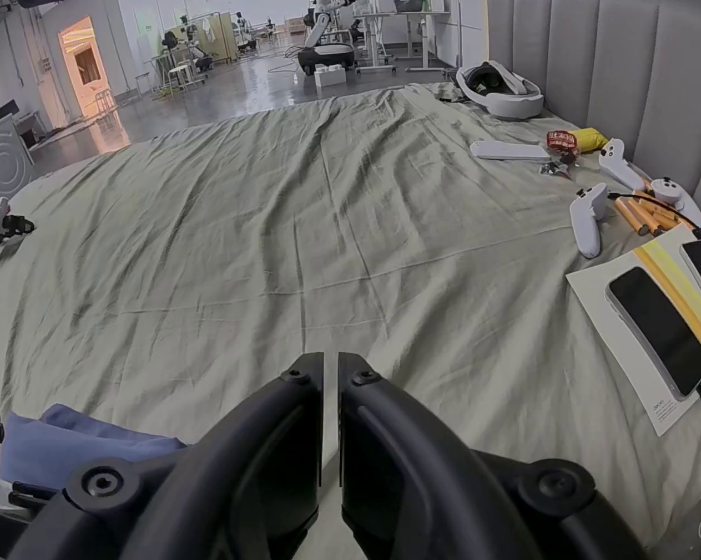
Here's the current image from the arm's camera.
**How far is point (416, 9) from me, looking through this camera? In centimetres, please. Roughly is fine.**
About 253 cm

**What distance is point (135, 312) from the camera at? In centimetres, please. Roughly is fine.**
About 33 cm

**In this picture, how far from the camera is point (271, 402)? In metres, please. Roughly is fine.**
About 0.08 m

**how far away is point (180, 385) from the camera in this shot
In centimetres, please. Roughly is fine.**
About 27 cm

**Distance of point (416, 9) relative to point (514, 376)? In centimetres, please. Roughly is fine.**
About 382 cm

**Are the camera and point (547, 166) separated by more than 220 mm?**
Yes

